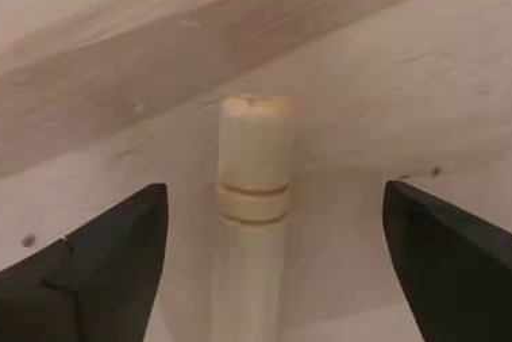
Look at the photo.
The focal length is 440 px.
please estimate depth for the pale round wooden handle at x=251, y=223
1. 196mm 2. 102mm 3. 53mm 4. 28mm
-> 2
how much sideways and how much vertical for the gripper to target the pale round wooden handle at x=251, y=223
-> 7mm left / 2mm down
